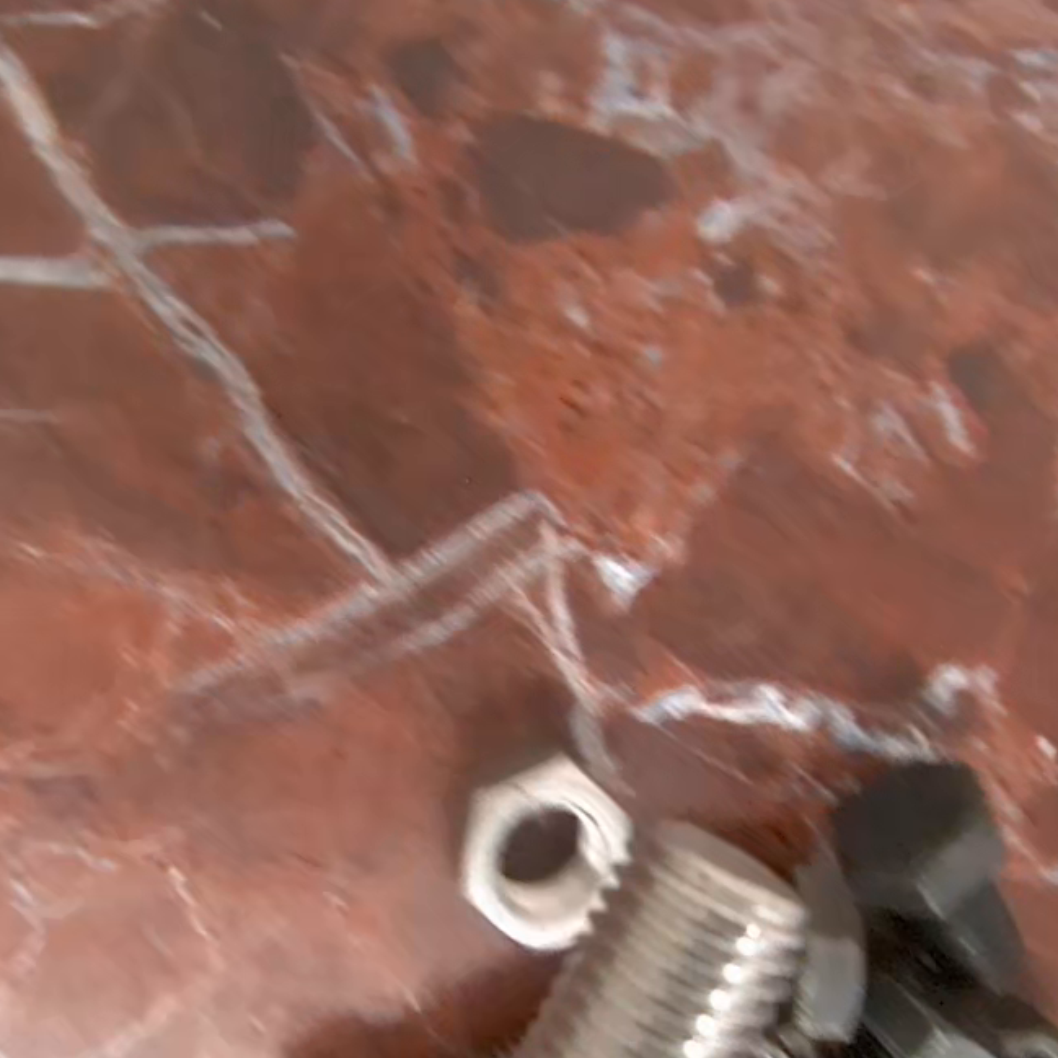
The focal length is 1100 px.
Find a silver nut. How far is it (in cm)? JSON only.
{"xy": [543, 822], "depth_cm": 16.1}
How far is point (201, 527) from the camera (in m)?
0.148
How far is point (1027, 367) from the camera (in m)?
0.166
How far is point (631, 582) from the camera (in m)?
0.160
